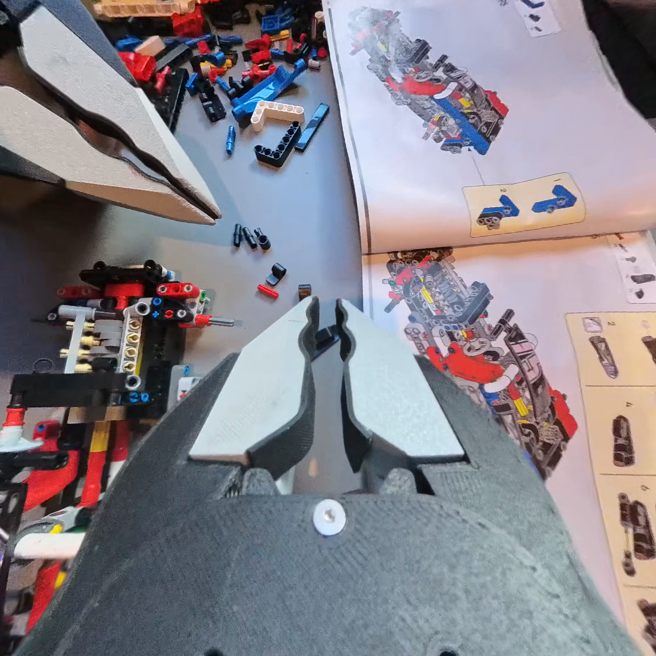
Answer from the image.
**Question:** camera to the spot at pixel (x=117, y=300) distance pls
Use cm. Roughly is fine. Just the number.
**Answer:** 17

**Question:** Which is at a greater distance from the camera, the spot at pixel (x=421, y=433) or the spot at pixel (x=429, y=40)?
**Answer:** spot at pixel (x=429, y=40)

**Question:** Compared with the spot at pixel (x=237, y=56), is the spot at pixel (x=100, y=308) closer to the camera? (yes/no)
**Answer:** yes

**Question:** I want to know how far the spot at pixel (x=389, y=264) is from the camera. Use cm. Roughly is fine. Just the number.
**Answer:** 19

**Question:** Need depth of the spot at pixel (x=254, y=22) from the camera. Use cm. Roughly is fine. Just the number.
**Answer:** 26

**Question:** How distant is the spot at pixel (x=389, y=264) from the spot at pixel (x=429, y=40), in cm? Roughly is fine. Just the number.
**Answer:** 20

